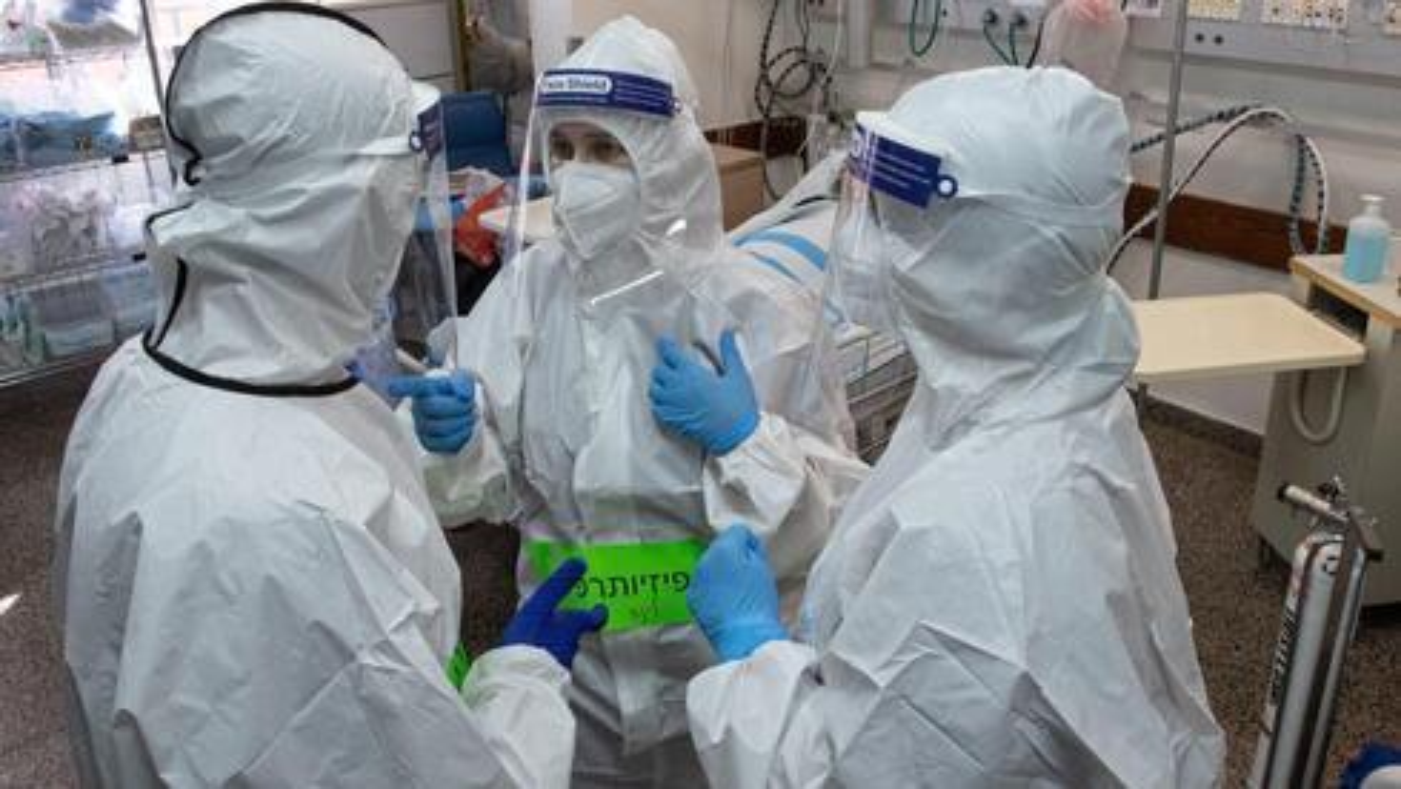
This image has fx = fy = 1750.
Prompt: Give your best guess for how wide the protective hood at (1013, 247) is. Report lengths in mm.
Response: I'd say 237 mm.

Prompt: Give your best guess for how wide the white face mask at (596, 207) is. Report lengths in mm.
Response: About 107 mm, judging by the image.

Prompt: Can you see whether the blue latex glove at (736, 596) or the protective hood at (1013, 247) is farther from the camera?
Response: That's the blue latex glove.

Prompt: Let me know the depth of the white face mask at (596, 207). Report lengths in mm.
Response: Looks like 2026 mm.

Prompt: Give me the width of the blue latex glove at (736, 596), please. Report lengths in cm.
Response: About 9.0 cm.

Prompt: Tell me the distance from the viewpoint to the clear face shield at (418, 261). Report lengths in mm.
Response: It's about 1790 mm away.

